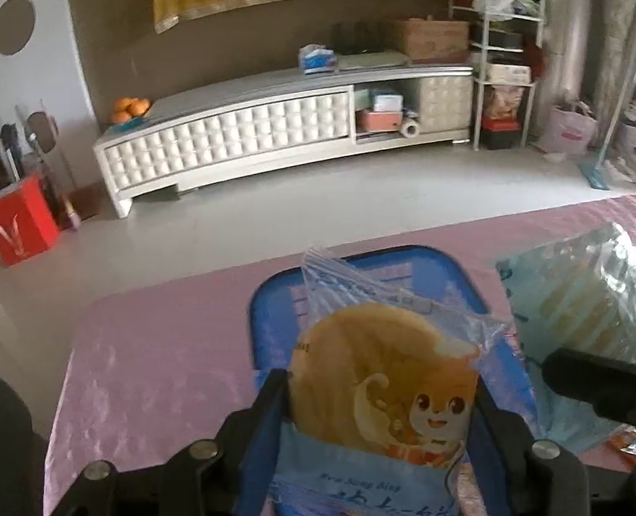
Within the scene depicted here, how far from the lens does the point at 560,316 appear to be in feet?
0.35

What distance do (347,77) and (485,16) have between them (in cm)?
66.0

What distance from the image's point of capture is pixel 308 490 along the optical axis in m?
0.09

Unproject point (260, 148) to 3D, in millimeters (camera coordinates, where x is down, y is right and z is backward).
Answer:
(-456, -245, -1523)

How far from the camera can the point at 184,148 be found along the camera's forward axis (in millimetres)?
1444

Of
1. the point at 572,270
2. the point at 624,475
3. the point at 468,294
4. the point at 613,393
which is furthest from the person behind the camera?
the point at 468,294

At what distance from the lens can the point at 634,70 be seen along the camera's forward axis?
1284mm

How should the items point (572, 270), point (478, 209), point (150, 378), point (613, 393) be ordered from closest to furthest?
1. point (613, 393)
2. point (572, 270)
3. point (150, 378)
4. point (478, 209)

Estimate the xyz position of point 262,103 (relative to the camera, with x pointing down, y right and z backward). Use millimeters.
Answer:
(-608, -234, -1403)

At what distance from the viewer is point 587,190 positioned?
4.377 ft

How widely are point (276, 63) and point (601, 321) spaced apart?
1782 millimetres

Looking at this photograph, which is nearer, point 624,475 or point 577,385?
point 624,475

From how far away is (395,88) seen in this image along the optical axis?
155.4cm

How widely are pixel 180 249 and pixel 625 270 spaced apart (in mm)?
1361

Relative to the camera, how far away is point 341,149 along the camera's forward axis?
1.59 metres

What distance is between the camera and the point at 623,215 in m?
0.51

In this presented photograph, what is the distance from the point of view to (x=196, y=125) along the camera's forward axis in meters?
1.40

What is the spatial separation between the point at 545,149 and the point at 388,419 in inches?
75.53

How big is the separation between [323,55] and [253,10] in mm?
423

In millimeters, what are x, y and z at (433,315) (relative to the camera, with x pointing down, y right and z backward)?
(18, 35, -111)

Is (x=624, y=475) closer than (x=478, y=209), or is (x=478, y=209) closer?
(x=624, y=475)

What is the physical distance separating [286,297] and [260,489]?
243 mm

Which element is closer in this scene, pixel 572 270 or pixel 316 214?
pixel 572 270
